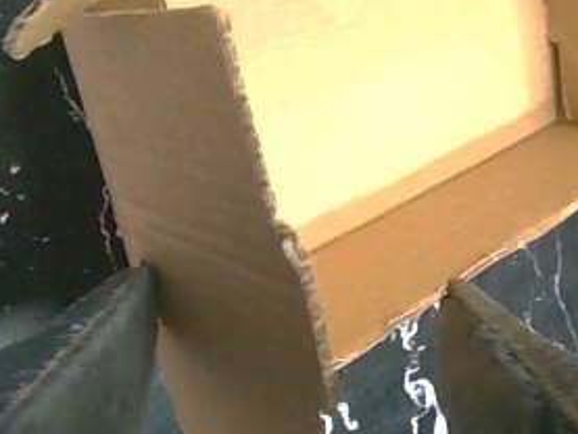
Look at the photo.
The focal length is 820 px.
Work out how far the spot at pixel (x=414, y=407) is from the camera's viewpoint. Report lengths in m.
0.292 m
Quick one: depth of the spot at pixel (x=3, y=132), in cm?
18.2 cm
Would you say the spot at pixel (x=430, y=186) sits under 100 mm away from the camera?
Nope
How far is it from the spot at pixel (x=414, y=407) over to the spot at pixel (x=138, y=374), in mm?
177 mm
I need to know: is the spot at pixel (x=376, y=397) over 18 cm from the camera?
Yep
